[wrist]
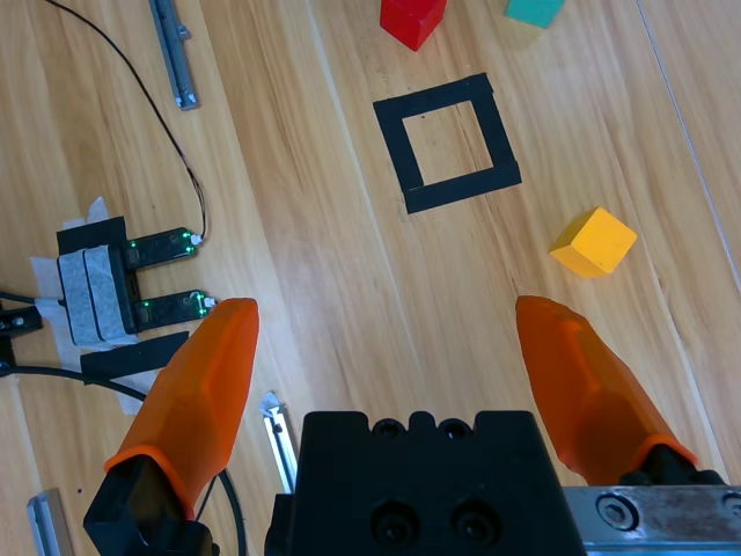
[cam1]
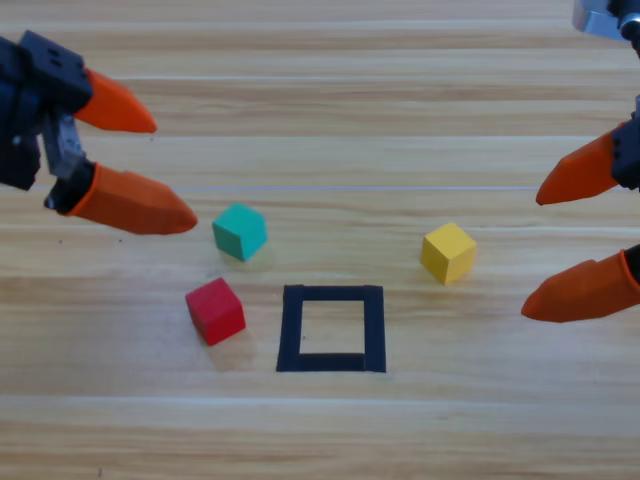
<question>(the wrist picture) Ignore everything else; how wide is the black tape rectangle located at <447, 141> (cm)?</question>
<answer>10.1</answer>
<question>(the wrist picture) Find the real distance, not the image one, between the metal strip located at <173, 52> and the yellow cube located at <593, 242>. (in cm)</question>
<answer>37.0</answer>
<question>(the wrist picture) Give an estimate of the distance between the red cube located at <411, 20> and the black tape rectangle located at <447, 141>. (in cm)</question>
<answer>9.8</answer>
